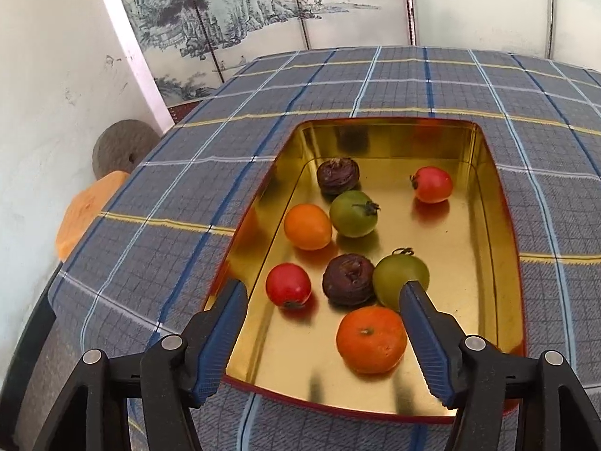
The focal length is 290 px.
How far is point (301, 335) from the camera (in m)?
0.179
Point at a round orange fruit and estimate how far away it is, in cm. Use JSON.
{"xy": [372, 337], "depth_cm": 14.0}
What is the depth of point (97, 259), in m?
0.271
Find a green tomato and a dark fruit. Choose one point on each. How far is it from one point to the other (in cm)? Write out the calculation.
Green tomato: at (400, 266), depth: about 16.5 cm
Dark fruit: at (348, 277), depth: about 18.2 cm
Gap across the image: about 3.1 cm
Depth gap = 18.2 - 16.5 = 1.7 cm
Total distance = sqrt(gap across the image^2 + depth gap^2) = sqrt(3.1^2 + 1.7^2) = 3.5 cm
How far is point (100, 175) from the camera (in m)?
1.172
